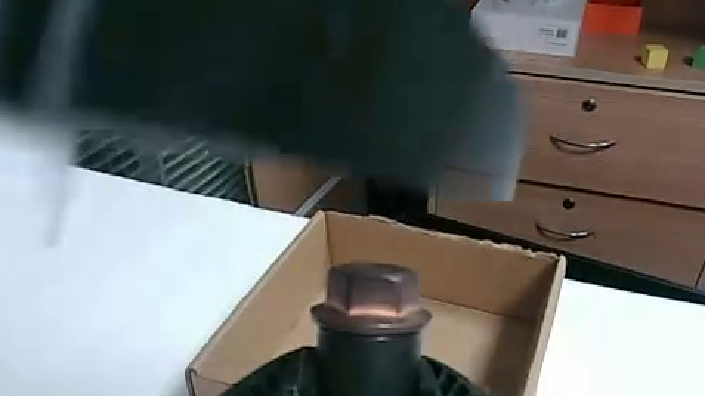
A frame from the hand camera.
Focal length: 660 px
depth check: the cardboard box at <489, 294> vs the copper-coloured hex-head bolt at <371, 300>, which is farther
1. the copper-coloured hex-head bolt
2. the cardboard box
2.
For a 7 millimetres opening, is the copper-coloured hex-head bolt at <371, 300> narrow enough?
1. Yes
2. No
2.
